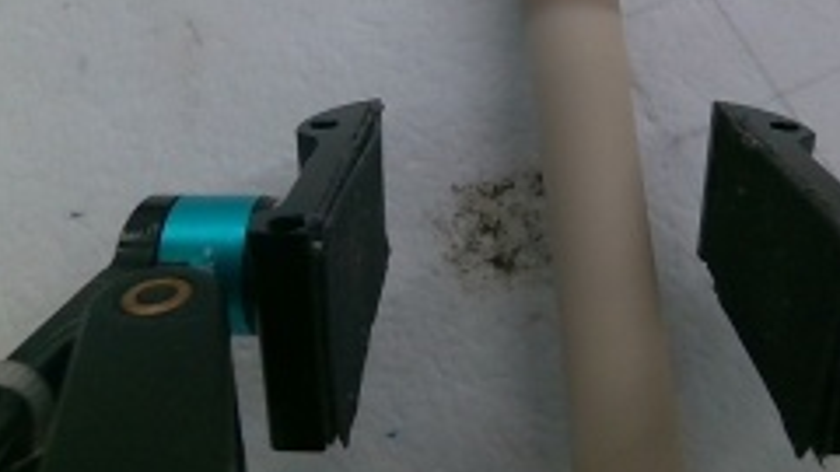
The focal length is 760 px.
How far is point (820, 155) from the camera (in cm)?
12.1
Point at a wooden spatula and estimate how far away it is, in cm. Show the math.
Pixel: (589, 141)
Edge pixels: (543, 130), (633, 119)
Apparent size = √((633 − 543)² + (130 − 119)²) = 91 px
Physical size ≈ 1.5 cm
Depth = focal length × physical size / apparent size = 760 × 1.5 / 91 = 12.5 cm
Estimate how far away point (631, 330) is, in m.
0.11
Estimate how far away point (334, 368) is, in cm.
7.1
